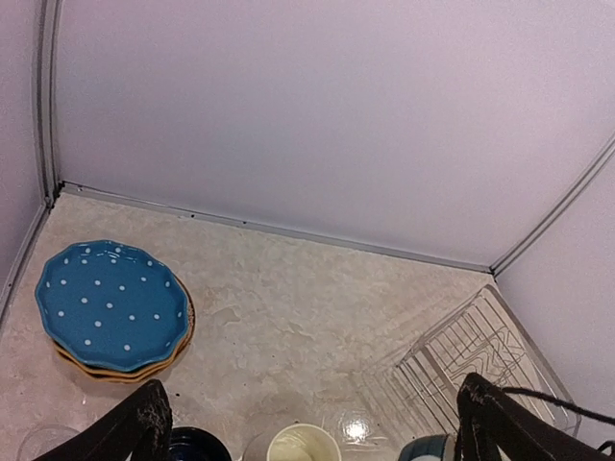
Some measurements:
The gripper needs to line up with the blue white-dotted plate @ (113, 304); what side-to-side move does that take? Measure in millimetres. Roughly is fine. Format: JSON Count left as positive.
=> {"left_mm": 239}
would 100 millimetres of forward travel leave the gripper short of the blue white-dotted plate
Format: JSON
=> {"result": true}
